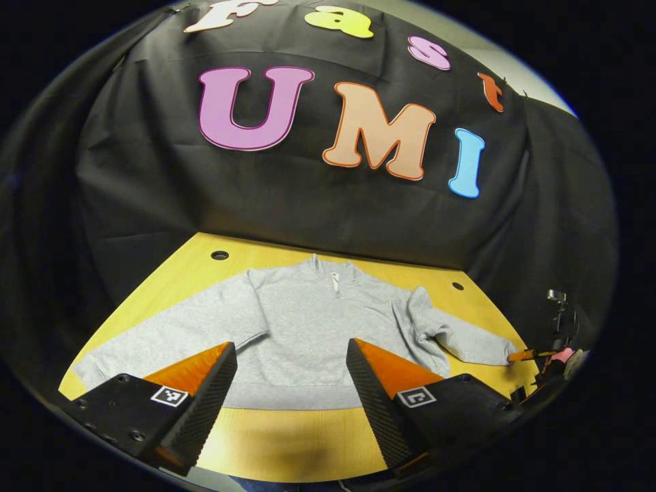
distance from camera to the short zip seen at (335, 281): 57.6 centimeters.
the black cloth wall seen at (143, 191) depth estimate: 47.4 centimeters.
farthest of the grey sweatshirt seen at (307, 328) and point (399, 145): Point (399, 145).
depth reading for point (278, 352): 32.5 centimeters.
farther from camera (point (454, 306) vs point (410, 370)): Point (454, 306).
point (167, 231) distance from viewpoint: 57.8 centimeters.
